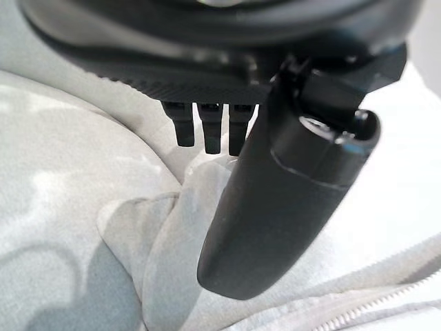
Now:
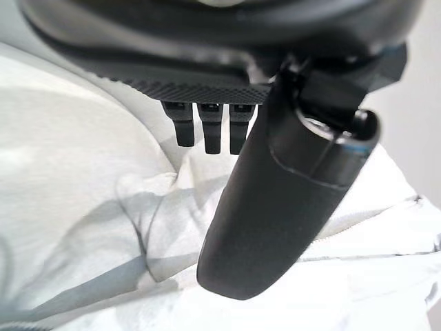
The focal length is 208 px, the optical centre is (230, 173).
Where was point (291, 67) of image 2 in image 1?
on the gripper
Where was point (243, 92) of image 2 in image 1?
on the gripper
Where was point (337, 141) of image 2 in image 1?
on the gripper
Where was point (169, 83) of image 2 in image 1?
on the gripper
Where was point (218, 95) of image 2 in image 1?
on the gripper
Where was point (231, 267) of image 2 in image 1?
on the gripper
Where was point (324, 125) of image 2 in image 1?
on the gripper
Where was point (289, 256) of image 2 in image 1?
on the gripper
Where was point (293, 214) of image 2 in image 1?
on the gripper
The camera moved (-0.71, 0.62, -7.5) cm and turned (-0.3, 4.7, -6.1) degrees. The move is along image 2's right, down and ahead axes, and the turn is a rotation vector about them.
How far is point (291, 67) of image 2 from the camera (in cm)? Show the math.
Match in image 1: it moves with the camera, so can't triangulate
Depth by eye: about 5.4 cm
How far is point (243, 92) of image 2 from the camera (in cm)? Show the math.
Match in image 1: it moves with the camera, so can't triangulate
Depth by eye: about 7.0 cm
